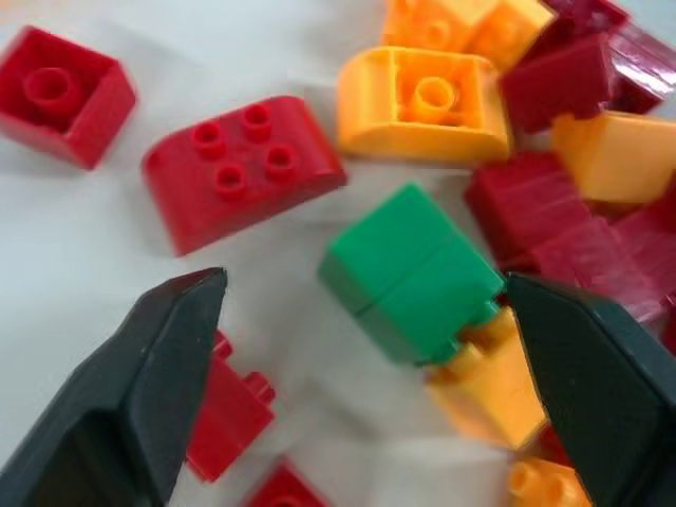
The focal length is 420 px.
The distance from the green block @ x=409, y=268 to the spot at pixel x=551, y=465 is 64mm.
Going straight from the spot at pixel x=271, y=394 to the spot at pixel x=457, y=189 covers 89mm.
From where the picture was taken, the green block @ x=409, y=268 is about 106mm away.
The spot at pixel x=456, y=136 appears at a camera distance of 125mm.
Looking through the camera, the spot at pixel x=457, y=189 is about 141mm away.
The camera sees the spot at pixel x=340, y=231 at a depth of 131mm.
